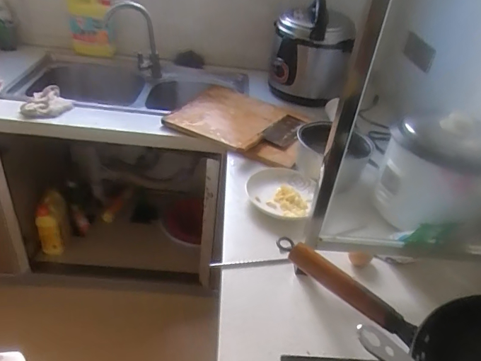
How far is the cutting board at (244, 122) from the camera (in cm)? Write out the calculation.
Edge pixels: (162, 117), (294, 163)
Actual size ≈ 41.3 cm
Size in pixels = sqrt((294 - 162)^2 + (163 - 117)^2) = 140 px
Focal length ≈ 400 px
Depth = focal length * actual size / size in pixels = 400 * 41.3 / 140 = 118.0 cm
